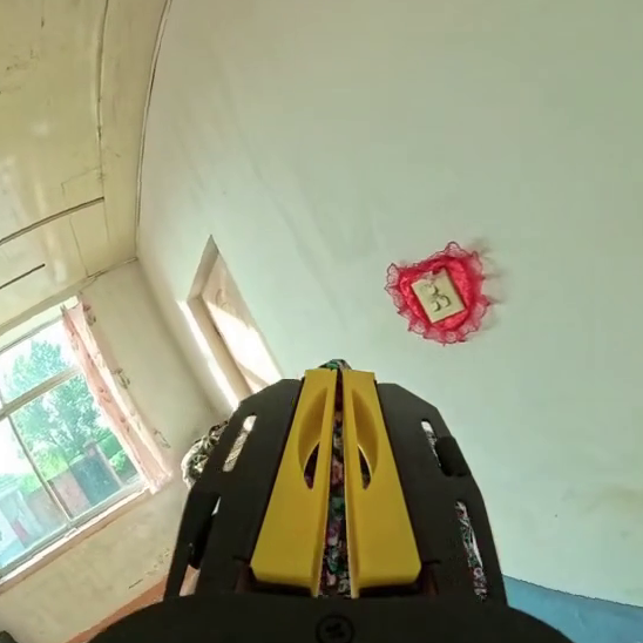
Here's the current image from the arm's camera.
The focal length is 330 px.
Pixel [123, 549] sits 2.449 m from the camera.
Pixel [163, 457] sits 2.857 m from the camera.
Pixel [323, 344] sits 1.234 m from the camera.
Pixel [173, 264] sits 2.506 m from the camera.
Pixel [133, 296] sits 3.277 m from the camera.
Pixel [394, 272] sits 0.828 m from the camera.
